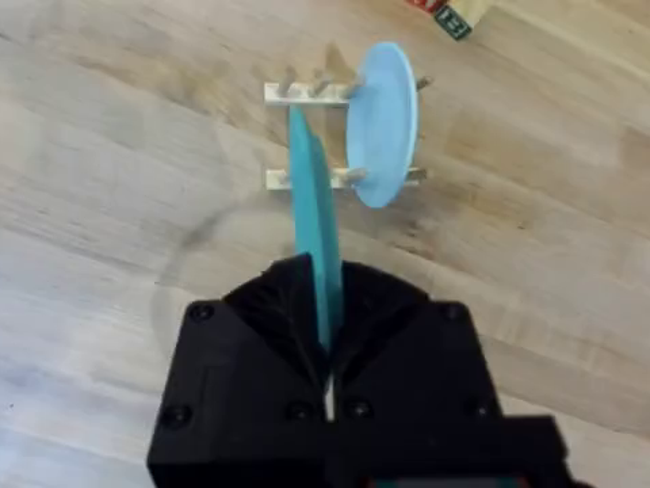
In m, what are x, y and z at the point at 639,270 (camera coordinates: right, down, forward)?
(0.302, 0.025, 0.476)

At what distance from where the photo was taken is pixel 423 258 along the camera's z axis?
43.5cm

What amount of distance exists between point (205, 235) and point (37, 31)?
195mm

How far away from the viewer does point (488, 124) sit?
0.437 m

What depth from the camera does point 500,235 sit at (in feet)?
1.465

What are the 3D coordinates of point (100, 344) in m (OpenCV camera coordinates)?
(-0.177, 0.080, 0.391)

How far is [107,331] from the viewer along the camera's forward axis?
39.1 cm

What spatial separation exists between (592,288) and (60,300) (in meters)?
0.464

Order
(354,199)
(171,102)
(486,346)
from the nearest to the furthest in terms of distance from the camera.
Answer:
(171,102)
(354,199)
(486,346)

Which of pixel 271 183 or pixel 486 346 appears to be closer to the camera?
pixel 271 183

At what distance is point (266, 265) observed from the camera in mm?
410

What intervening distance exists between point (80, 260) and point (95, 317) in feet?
0.151

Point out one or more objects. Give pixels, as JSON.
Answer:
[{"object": "dish rack", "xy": [316, 133]}, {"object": "teal plate", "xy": [317, 216]}]

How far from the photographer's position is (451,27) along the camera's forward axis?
1.359ft

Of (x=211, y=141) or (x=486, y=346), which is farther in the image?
(x=486, y=346)

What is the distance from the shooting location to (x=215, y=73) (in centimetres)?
39.2

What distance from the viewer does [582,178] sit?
458 mm

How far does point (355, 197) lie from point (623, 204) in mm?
260
